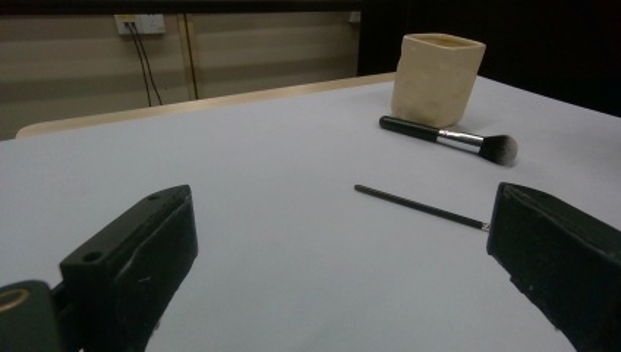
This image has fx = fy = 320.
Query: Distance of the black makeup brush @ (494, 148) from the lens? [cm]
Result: Maybe 36.1 cm.
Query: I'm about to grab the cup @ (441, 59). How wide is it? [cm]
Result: About 9.6 cm, judging by the image.
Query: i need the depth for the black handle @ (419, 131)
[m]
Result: I'd say 0.402 m.
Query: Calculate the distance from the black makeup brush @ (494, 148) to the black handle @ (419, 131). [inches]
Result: 3.4 in
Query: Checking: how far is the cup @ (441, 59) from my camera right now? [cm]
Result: Close to 37.1 cm.
